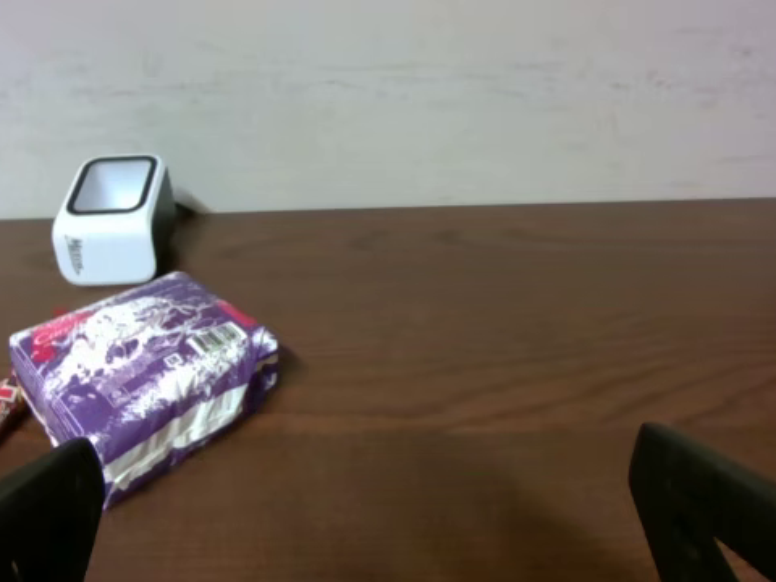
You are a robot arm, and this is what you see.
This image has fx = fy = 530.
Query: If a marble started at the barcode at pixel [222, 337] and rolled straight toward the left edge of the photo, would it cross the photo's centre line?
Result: No
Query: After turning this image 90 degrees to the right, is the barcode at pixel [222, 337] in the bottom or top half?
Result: Top
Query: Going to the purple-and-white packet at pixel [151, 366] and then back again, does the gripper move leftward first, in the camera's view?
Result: Yes
